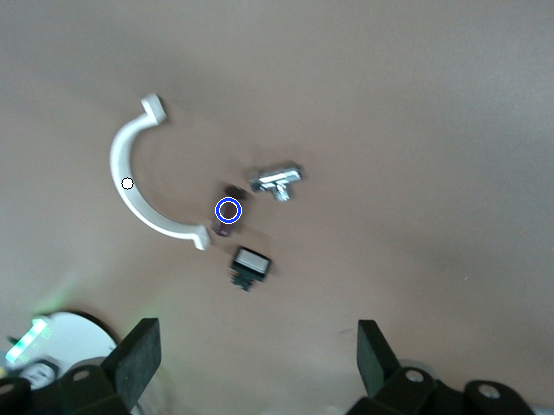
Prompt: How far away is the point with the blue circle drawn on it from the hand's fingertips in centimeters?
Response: I estimate 25.9 centimeters.

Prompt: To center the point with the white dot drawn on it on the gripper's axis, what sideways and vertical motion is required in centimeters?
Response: 19.0 centimeters to the left and 7.4 centimeters up.

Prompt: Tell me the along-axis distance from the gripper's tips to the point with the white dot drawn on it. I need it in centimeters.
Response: 28.3 centimeters more.

